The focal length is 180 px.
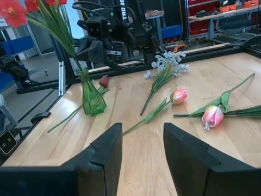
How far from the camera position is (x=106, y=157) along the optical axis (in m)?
0.063

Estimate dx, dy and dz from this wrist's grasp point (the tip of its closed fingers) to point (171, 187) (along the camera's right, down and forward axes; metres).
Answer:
(0.050, 0.109, 0.142)

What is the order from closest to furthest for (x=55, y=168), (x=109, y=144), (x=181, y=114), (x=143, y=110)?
(x=55, y=168) < (x=109, y=144) < (x=181, y=114) < (x=143, y=110)

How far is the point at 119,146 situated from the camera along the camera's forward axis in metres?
0.084

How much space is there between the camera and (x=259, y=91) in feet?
1.384

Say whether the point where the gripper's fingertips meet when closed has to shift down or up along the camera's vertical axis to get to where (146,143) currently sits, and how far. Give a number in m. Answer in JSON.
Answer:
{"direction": "down", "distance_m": 0.070}

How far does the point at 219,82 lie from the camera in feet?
1.667

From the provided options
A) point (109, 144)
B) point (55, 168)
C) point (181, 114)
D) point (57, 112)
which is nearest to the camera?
point (55, 168)

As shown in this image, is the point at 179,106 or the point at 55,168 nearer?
the point at 55,168

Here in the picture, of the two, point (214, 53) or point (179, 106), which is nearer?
point (179, 106)

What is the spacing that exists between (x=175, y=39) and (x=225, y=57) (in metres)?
3.539

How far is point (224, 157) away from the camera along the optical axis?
0.065 metres

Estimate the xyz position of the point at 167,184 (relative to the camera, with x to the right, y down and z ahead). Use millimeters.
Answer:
(54, 127, 257)

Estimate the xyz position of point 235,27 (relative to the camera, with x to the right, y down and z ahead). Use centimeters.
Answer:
(195.5, -130.6, 328.9)

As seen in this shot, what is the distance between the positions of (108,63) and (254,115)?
35.1 centimetres

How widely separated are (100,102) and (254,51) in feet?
1.887

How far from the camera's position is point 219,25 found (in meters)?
3.326

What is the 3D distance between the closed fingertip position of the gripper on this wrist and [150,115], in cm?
30.8

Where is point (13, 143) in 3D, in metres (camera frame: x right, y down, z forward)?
(-0.285, 0.111, 0.417)

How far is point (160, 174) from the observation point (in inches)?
10.80

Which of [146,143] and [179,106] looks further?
[179,106]

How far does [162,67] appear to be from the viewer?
63.8 centimetres

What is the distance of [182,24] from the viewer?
3.893 m

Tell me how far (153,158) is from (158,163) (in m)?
0.015

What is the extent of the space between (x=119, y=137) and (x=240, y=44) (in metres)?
0.791

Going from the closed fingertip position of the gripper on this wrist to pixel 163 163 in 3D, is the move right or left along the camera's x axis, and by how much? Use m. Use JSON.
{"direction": "right", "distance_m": 0.046}

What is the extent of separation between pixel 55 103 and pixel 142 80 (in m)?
0.328
